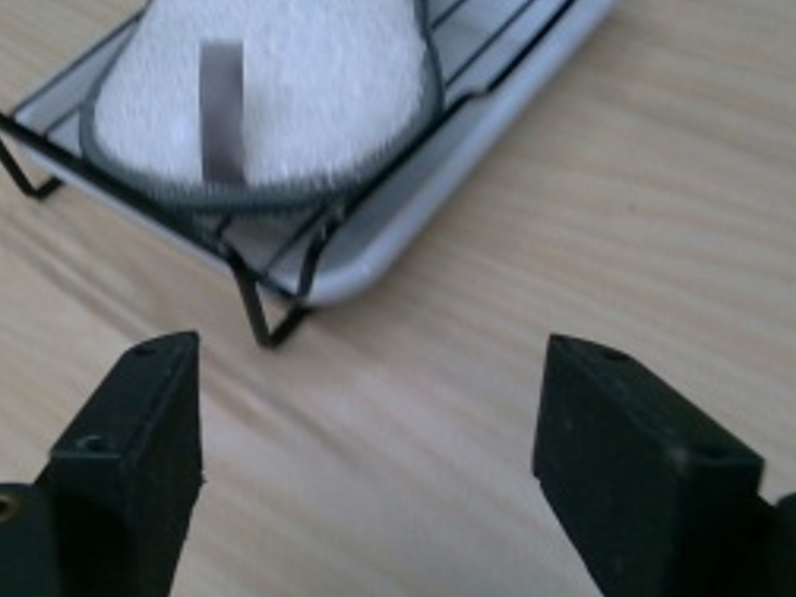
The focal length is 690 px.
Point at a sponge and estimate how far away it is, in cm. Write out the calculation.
Position in the image: (266, 90)
Edge pixels: (99, 82), (437, 82)
Size in the image = 437 - 99 = 338 px
Actual size ≈ 9.1 cm
Depth = focal length * actual size / size in the image = 690 * 9.1 / 338 = 18.6 cm
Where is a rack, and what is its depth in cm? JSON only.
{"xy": [519, 4], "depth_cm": 22.0}
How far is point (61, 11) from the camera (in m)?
0.293
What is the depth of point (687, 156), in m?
0.212
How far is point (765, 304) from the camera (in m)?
0.182
